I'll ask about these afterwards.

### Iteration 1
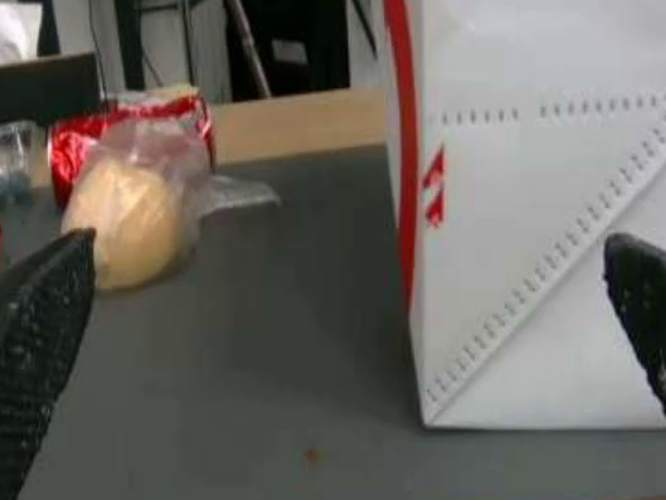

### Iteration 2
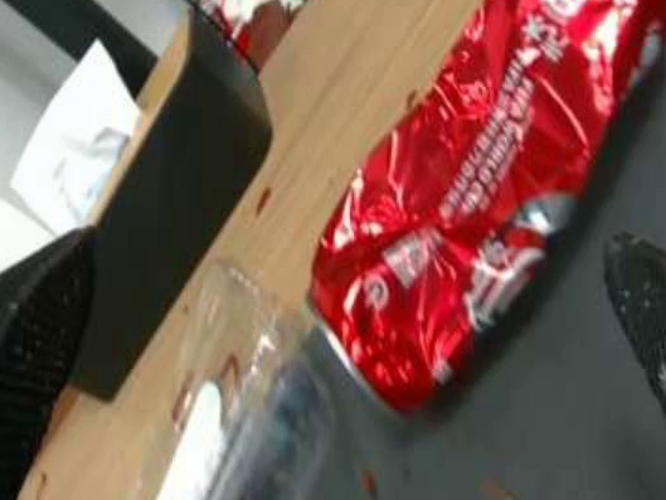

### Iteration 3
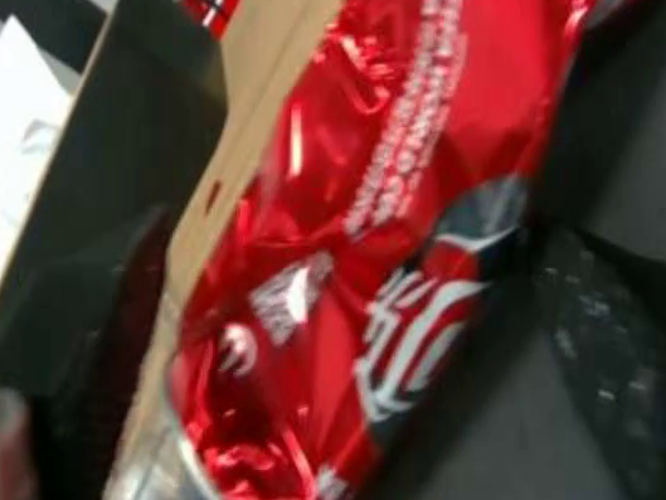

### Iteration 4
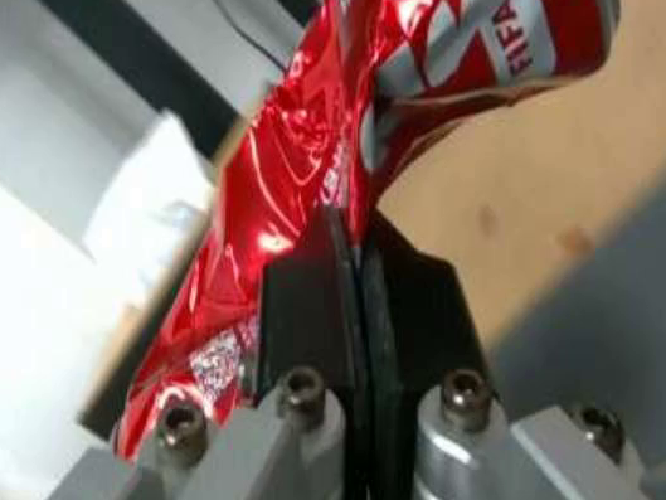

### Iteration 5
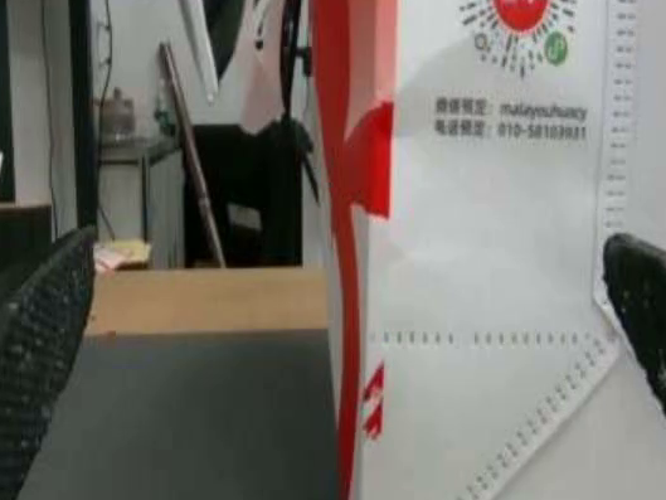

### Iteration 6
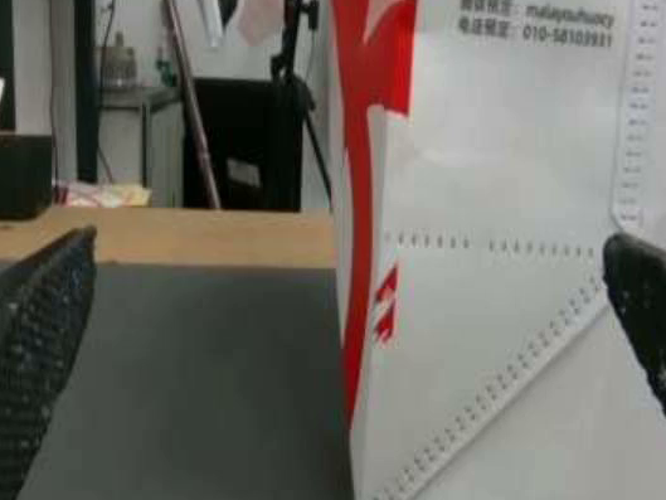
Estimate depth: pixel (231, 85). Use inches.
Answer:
Close to 103.5 in.
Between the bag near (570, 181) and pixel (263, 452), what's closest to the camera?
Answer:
That's the bag near (570, 181).
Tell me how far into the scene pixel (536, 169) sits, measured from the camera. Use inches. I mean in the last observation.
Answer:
Estimated at 8.9 in.
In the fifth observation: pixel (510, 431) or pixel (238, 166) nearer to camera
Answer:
That would be pixel (510, 431).
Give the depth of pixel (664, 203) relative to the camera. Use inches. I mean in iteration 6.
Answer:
Somewhere near 9.0 in.
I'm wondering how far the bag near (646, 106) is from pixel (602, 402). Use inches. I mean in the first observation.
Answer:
Close to 3.5 in.
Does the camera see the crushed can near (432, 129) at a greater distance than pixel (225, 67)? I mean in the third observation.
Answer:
Nope
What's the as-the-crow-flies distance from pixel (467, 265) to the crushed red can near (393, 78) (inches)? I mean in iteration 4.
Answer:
I get 7.3 in.
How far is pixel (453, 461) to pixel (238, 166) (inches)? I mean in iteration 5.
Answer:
Roughly 98.4 in.
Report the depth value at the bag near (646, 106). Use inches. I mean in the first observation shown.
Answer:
Somewhere near 8.5 in.
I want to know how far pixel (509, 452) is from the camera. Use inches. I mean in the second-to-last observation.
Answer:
9.5 in or so.
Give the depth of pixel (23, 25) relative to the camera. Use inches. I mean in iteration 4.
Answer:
It's about 24.2 in away.
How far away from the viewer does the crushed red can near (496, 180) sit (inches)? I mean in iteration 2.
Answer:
Close to 8.0 in.
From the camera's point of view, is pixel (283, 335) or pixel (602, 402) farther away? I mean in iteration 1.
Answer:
I think pixel (283, 335).
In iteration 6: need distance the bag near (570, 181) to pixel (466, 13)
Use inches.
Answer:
Roughly 2.4 in.
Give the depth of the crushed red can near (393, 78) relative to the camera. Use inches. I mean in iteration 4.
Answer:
The depth is 4.8 in.
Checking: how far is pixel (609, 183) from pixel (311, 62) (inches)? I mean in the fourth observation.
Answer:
Roughly 5.9 in in a straight line.
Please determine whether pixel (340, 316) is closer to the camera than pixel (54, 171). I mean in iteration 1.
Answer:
Yep
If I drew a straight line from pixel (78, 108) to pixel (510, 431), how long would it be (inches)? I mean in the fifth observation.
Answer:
I get 50.8 in.
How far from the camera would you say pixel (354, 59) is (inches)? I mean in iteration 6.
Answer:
Maybe 10.2 in.
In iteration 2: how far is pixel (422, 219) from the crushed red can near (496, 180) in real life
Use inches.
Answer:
1.1 in or so.
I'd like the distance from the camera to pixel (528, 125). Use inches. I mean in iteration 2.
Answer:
7.8 in.
